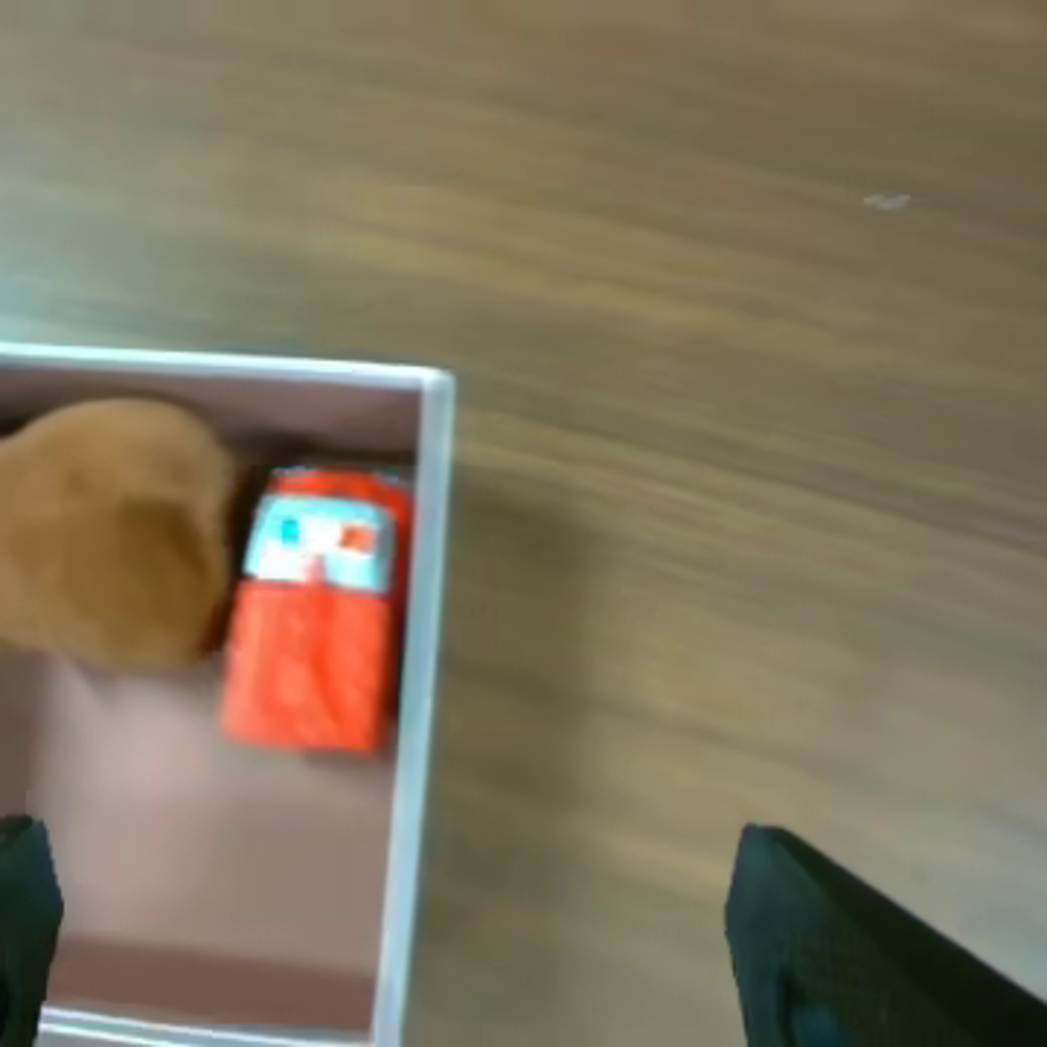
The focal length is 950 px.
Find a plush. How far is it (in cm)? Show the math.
Pixel: (82, 530)
Edge pixels: (73, 661), (91, 399)
Apparent size = √((91 − 73)² + (661 − 399)²) = 263 px
Real size ≈ 8.5 cm
Distance = focal length × real size / apparent size = 950 × 8.5 / 263 = 30.7 cm
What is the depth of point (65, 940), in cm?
34.0
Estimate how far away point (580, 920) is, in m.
0.332
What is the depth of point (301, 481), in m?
0.311
